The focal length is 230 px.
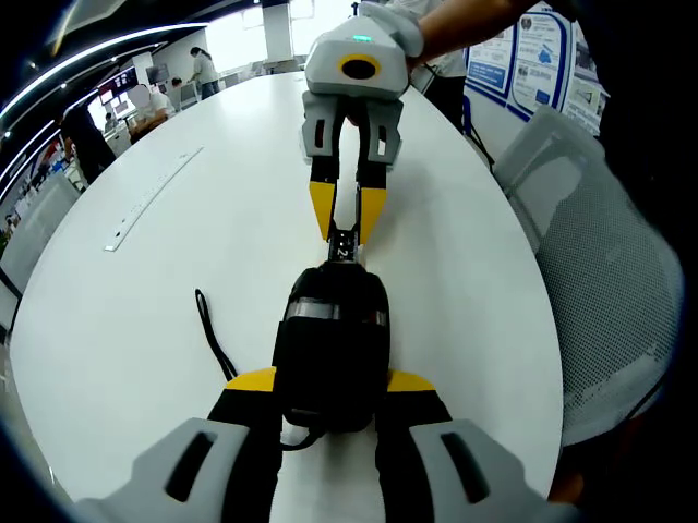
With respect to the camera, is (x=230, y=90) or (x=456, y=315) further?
(x=230, y=90)

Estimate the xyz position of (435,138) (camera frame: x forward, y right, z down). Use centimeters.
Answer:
(40.2, 21.1, -27.8)

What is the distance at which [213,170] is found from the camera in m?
0.36

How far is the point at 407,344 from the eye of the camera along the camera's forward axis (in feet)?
0.56

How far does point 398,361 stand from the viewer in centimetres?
16.4

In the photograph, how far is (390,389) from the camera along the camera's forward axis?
0.09m

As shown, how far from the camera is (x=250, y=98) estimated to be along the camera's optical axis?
2.219 ft

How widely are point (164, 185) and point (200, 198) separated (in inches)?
6.28

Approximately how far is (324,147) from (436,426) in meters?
0.20

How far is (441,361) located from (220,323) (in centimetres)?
18.9

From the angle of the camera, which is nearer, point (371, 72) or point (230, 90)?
point (371, 72)

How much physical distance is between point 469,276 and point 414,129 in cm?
39.7

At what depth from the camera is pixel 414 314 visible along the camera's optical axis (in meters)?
0.19

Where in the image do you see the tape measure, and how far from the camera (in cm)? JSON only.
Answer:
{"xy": [331, 349], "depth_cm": 9.5}

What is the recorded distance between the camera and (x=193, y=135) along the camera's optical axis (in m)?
0.53

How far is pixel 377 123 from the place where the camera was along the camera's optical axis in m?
0.17

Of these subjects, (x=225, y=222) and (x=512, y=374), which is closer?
(x=512, y=374)

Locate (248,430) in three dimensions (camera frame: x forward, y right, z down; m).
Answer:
(0.060, -0.029, 0.054)
